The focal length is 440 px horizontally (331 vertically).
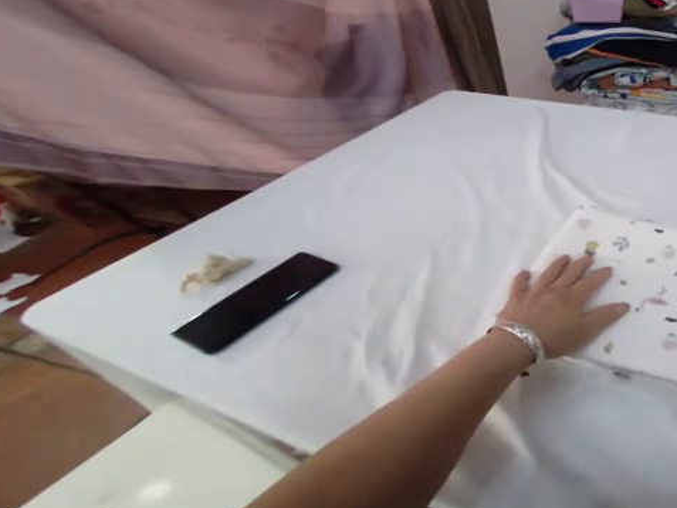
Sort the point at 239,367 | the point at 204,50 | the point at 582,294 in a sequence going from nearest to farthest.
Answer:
1. the point at 582,294
2. the point at 239,367
3. the point at 204,50

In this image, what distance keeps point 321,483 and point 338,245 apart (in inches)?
15.92

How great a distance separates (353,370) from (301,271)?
203 mm

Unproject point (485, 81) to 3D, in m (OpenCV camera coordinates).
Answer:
(0.488, -0.921, 1.729)

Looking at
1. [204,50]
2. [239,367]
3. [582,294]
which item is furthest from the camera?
[204,50]

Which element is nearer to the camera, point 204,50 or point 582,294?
point 582,294

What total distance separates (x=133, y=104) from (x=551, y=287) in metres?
1.051

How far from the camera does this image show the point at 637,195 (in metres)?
0.511

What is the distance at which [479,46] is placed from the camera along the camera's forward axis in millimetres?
1541

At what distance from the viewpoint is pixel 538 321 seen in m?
0.382

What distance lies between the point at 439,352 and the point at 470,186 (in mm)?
336

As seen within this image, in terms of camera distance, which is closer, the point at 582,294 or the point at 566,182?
the point at 582,294

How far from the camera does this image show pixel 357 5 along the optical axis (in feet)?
4.507

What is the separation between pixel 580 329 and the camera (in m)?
0.375

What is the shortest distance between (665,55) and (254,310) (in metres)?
0.917

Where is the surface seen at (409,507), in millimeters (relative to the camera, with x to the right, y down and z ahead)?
(47, 218, 343)

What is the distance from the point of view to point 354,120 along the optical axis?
1.546 m

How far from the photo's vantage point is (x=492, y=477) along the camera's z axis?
378mm

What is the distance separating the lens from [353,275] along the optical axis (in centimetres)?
62.7

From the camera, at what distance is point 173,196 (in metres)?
2.112

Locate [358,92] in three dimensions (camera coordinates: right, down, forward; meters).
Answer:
(0.025, -0.659, 1.506)

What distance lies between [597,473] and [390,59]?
156.9cm
